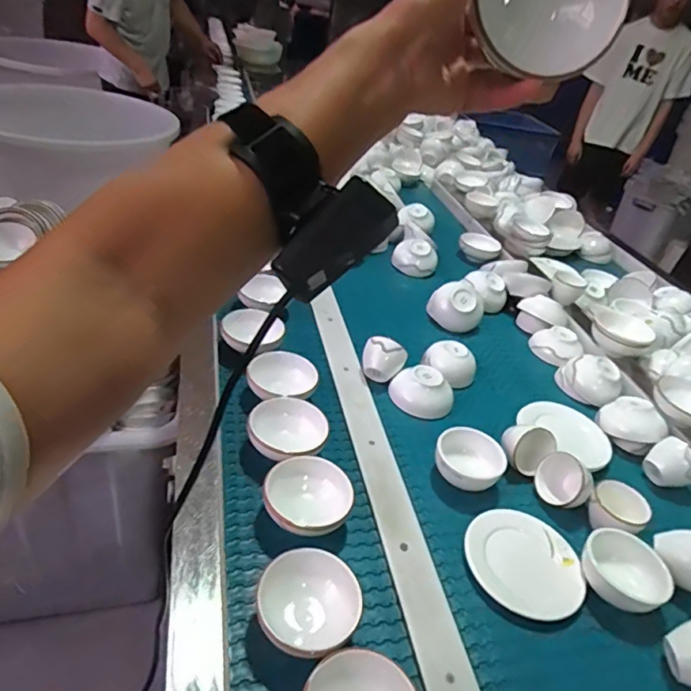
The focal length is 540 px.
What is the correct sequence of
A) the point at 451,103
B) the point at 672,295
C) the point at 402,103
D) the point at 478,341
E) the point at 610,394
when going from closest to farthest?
the point at 402,103 → the point at 451,103 → the point at 610,394 → the point at 478,341 → the point at 672,295

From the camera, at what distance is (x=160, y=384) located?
3.349 feet

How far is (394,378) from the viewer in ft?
2.981

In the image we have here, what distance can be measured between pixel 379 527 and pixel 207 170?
21.16 inches

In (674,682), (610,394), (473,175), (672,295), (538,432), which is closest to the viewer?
(674,682)

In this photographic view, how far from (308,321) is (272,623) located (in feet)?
1.920

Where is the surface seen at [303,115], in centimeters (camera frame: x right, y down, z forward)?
(-2.3, -12.9, 30.0)

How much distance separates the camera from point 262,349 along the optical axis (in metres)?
0.900

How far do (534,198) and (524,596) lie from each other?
141.8cm

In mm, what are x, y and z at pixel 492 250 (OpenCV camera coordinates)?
(376, -244, 1379)

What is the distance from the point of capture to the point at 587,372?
0.992 metres

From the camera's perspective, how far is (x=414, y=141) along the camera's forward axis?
2.017 metres

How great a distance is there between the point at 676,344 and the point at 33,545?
138.7 cm

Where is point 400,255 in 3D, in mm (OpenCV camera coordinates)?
(132, -215, 1288)

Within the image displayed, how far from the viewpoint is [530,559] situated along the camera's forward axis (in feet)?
2.216

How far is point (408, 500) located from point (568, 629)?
23.3 cm

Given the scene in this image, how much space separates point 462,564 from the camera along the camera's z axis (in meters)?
0.665

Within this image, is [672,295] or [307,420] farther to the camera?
[672,295]

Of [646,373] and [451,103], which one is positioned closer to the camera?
[451,103]

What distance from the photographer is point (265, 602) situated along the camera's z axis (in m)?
0.550

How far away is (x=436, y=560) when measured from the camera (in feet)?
2.179

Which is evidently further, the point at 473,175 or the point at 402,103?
the point at 473,175

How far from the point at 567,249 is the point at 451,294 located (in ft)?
2.053
